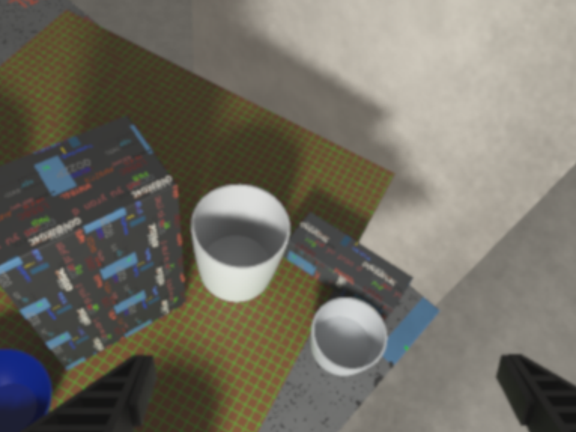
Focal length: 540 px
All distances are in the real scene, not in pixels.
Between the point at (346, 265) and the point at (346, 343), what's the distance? 7.4 cm
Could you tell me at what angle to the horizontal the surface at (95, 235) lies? 90 degrees
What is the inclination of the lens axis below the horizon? 57 degrees
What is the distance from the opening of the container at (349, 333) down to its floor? 3.0 cm
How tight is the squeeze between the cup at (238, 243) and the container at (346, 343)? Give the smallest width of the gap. 5.3 cm
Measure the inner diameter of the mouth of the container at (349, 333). 6.5 cm
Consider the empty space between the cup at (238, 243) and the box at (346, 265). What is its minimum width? 1.0 cm
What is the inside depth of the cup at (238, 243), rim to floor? 7.7 cm
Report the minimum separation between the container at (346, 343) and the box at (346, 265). 1.0 cm
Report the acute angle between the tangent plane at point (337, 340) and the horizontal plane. 0 degrees
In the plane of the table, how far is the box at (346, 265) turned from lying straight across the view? 33 degrees
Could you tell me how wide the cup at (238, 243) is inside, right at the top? 8.0 cm
